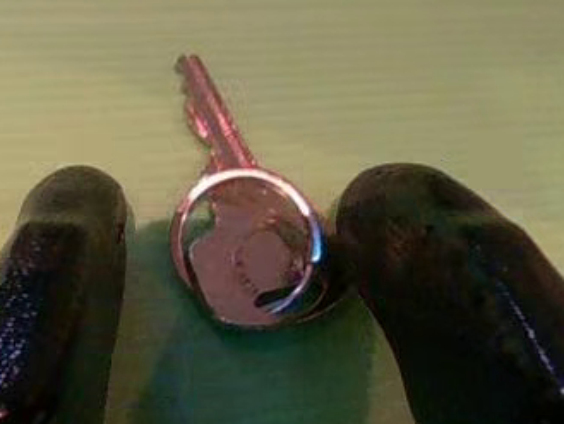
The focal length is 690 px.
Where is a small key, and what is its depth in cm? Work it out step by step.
Pixel: (256, 268)
Opposite edges: (171, 245), (268, 171)
Apparent size = sqrt((268 - 171)^2 + (245 - 171)^2) = 122 px
Real size ≈ 1.9 cm
Distance from the camera = focal length * real size / apparent size = 690 * 1.9 / 122 = 10.7 cm
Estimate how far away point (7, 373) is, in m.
0.06
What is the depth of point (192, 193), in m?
0.11
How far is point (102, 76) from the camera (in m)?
0.13
